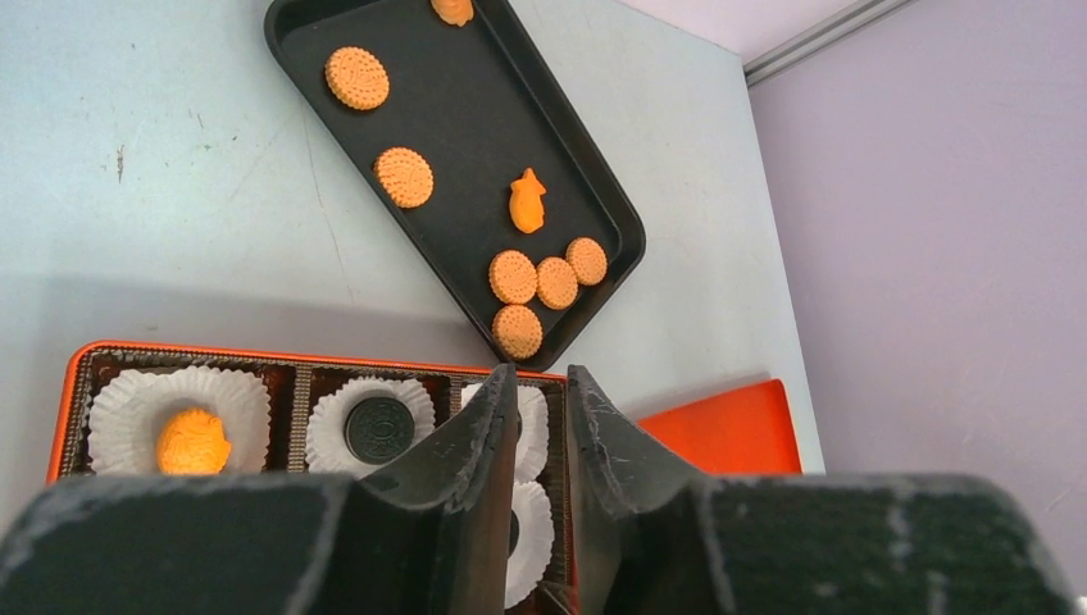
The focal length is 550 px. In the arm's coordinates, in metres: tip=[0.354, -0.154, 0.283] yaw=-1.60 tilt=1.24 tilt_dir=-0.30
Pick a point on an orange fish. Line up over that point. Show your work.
Orange fish: at (526, 204)
Spot straight below the gripper: (304, 420)
Offset right in the picture ≈ 0.178 m
Offset up in the picture ≈ 0.202 m
Picture right, in the arm's axes = (cos(yaw), sin(yaw)) = (cos(-1.60), sin(-1.60)) = (-0.029, -1.000)
Picture up, in the arm's axes = (-sin(yaw), cos(yaw)) = (1.000, -0.029)
Move = offset right × picture right + offset up × picture up = 0.178 × (-0.029, -1.000) + 0.202 × (1.000, -0.029) = (0.197, -0.184) m
Target = tip + move = (0.354, -0.154) + (0.197, -0.184) = (0.551, -0.338) m
Length of the move = √(0.197² + (-0.184)²) = 0.270 m
Lined up before the move (within 0.02 m)? 0.270 ≥ 0.02, so no
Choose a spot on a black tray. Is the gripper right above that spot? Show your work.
Black tray: at (477, 109)
Spot straight below the gripper: (304, 420)
Offset right in the picture ≈ 0.130 m
Offset up in the picture ≈ 0.286 m
Picture right, in the arm's axes = (cos(yaw), sin(yaw)) = (cos(-1.60), sin(-1.60)) = (-0.029, -1.000)
Picture up, in the arm's axes = (-sin(yaw), cos(yaw)) = (1.000, -0.029)
Move = offset right × picture right + offset up × picture up = 0.130 × (-0.029, -1.000) + 0.286 × (1.000, -0.029) = (0.282, -0.138) m
Target = tip + move = (0.354, -0.154) + (0.282, -0.138) = (0.636, -0.292) m
Length of the move = √(0.282² + (-0.138)²) = 0.314 m
Lined up (within 0.02 m)? 0.314 ≥ 0.02, so no
